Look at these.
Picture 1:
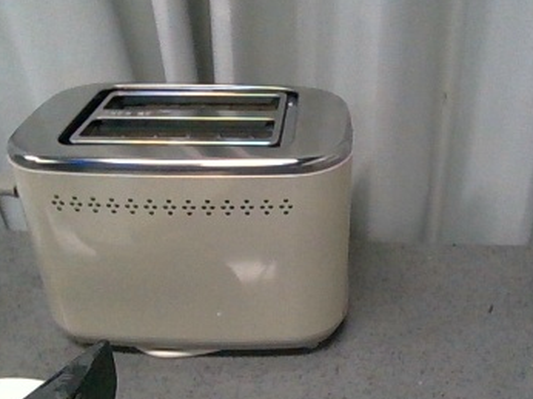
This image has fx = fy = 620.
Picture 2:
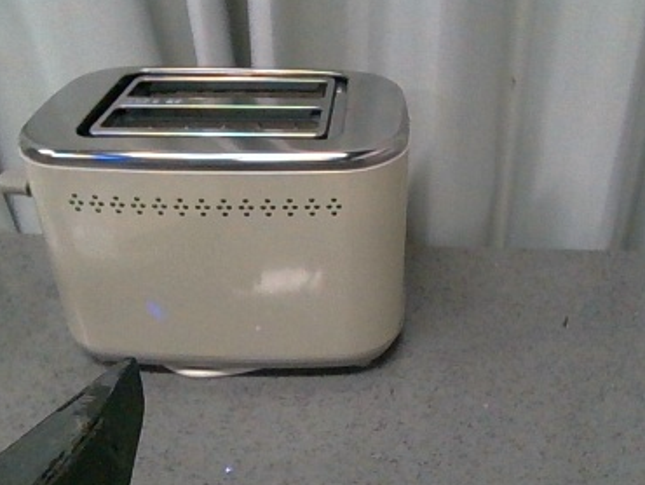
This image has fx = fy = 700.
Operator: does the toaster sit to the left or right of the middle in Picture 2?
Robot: Left
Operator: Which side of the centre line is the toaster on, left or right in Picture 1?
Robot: Left
